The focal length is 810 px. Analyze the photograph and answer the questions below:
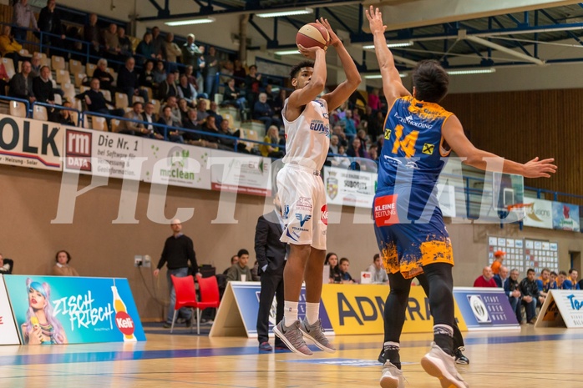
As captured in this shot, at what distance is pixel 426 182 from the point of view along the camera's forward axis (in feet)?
18.7

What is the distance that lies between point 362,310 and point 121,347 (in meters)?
6.00

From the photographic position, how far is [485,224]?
27.7 m

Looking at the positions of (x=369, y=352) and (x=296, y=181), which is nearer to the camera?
(x=296, y=181)

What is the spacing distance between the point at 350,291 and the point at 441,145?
10.1 m

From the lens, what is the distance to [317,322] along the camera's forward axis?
6.79m

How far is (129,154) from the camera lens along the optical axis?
17484 mm

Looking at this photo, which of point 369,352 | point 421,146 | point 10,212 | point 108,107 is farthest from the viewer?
point 108,107

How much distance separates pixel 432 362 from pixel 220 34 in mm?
24230

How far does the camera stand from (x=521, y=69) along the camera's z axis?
33.8 metres

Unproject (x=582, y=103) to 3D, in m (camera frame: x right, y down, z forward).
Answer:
(11.72, -3.63, 32.59)

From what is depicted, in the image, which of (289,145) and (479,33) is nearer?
(289,145)

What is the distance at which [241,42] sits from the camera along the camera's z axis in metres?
28.7

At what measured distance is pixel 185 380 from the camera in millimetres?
6516

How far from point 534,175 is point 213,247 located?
15143 mm

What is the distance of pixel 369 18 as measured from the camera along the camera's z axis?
6859 mm

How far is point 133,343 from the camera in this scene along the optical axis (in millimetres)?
11875

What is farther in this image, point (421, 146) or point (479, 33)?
point (479, 33)

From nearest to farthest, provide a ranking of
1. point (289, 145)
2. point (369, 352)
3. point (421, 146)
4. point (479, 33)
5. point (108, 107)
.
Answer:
point (421, 146), point (289, 145), point (369, 352), point (108, 107), point (479, 33)

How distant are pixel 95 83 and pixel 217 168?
3474mm

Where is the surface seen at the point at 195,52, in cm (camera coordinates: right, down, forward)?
(-284, -422, 2408)

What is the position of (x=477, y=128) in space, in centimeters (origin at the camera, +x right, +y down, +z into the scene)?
(794, -278, 3456)

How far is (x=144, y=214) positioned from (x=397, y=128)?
521 inches
